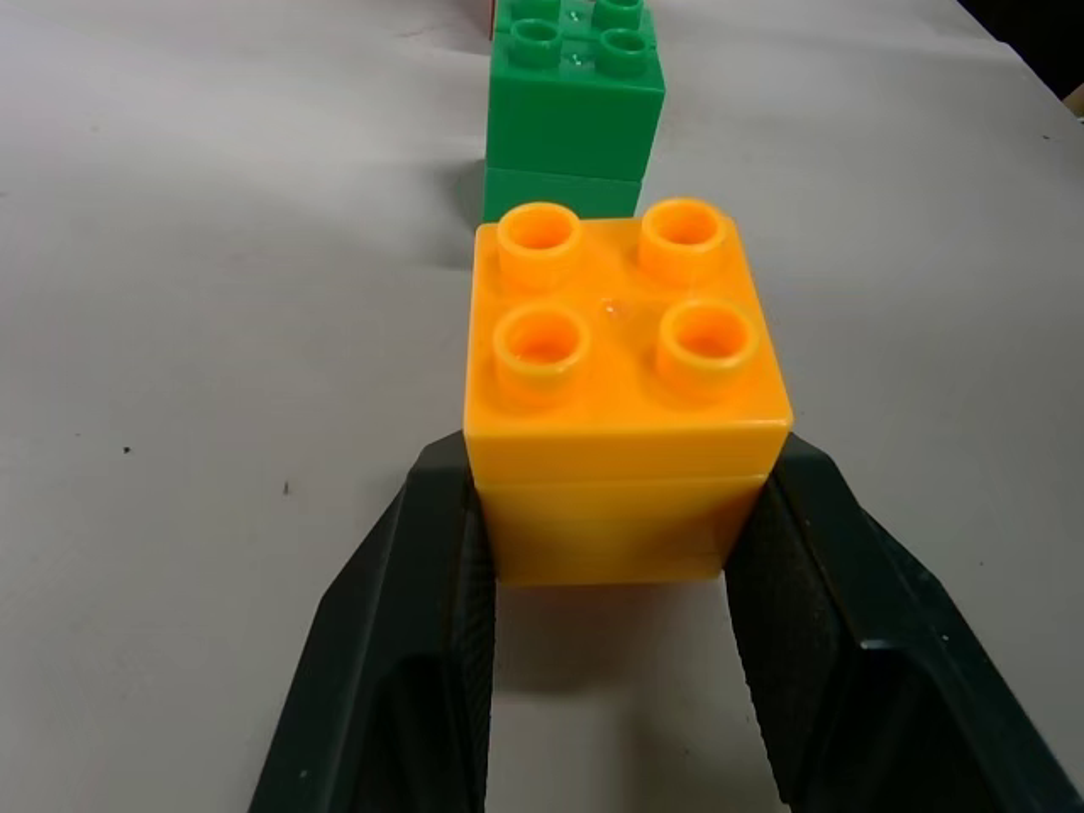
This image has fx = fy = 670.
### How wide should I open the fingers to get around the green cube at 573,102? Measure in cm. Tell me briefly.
Probably around 2.9 centimetres.

